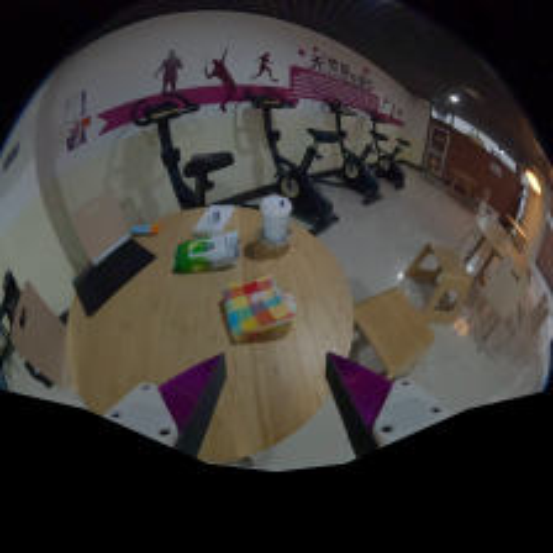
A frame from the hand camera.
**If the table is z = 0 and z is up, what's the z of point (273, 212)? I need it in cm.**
Its height is 13.9 centimeters.

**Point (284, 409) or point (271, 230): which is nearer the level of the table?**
It's point (284, 409).

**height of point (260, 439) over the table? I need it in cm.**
Its height is 0.0 centimeters.

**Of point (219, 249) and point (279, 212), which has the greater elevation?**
Point (279, 212) is higher.

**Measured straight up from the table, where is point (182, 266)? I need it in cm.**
It's 1.9 centimeters up.

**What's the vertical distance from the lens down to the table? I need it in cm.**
The camera is at 42.7 centimeters.

